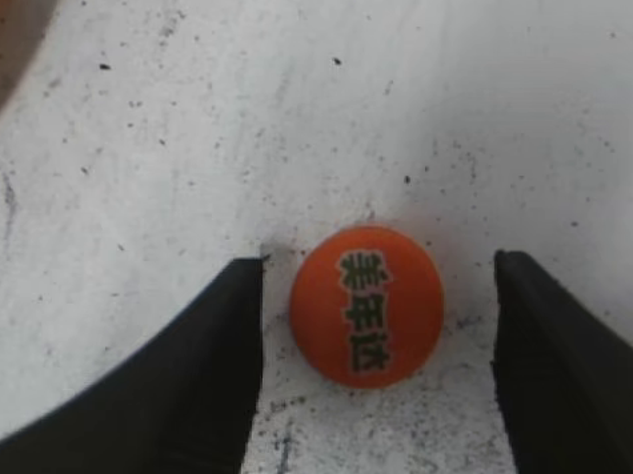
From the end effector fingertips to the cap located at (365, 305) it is 4 mm.
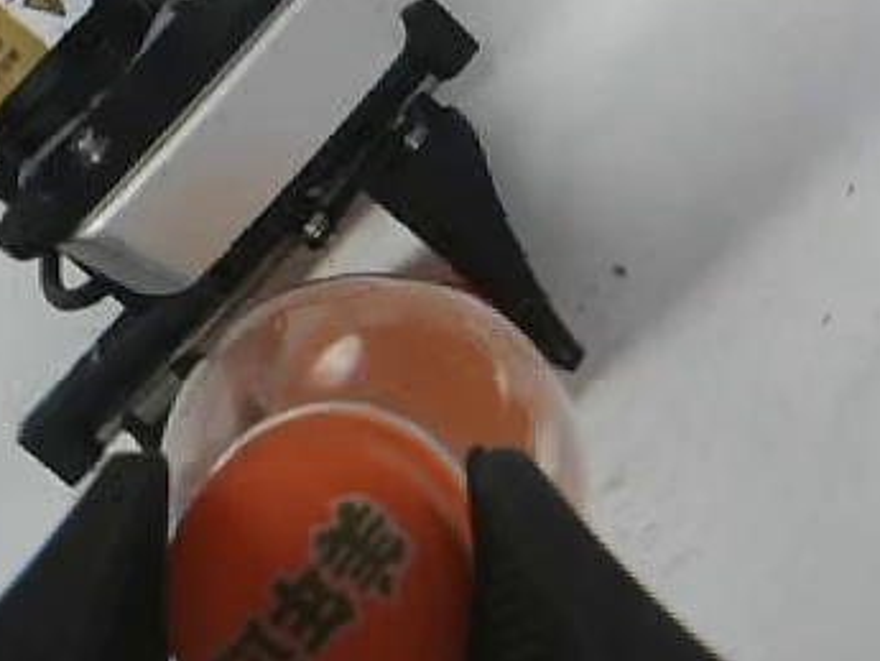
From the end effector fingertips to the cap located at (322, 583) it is 8 mm.
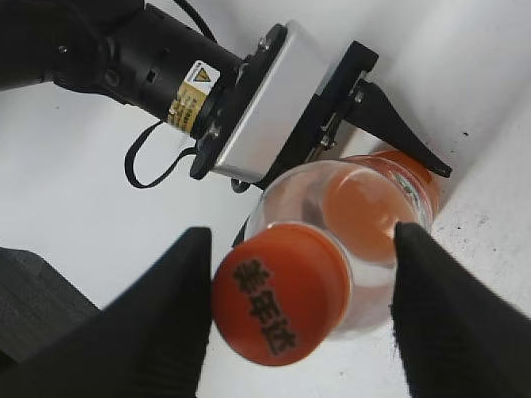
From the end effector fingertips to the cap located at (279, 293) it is 17 mm.
